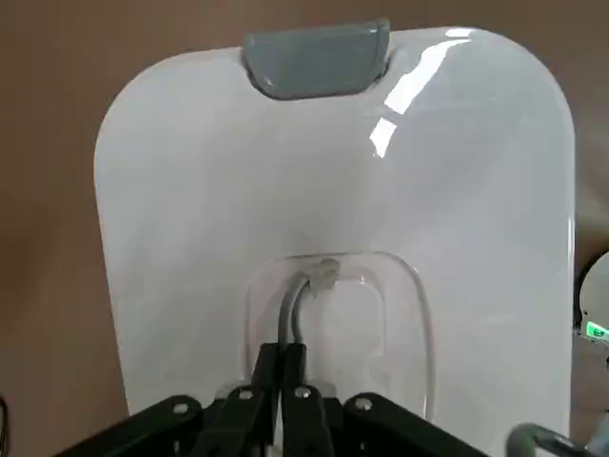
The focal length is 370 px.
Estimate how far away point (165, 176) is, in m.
0.167
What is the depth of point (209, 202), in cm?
17.1
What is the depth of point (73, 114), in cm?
39.3
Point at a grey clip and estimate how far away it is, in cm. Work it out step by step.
Position in the image: (324, 61)
Edges: (248, 69), (385, 54)
Apparent size = sqrt((385 - 248)**2 + (69 - 54)**2) = 138 px
Physical size ~ 5.8 cm
Depth = focal length * physical size / apparent size = 370 * 5.8 / 138 = 15.6 cm
